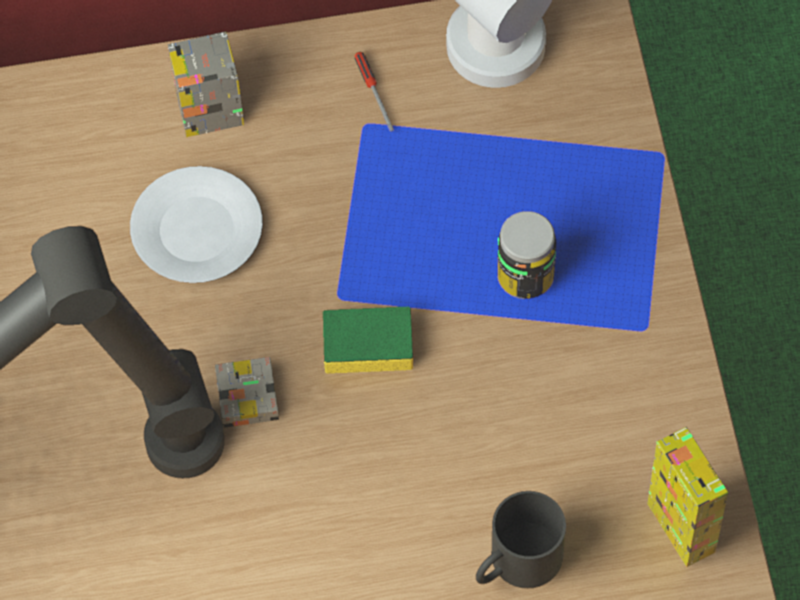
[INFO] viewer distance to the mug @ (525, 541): 3.35 m
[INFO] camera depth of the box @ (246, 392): 3.42 m
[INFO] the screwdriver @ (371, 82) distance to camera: 3.63 m
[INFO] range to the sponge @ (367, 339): 3.44 m
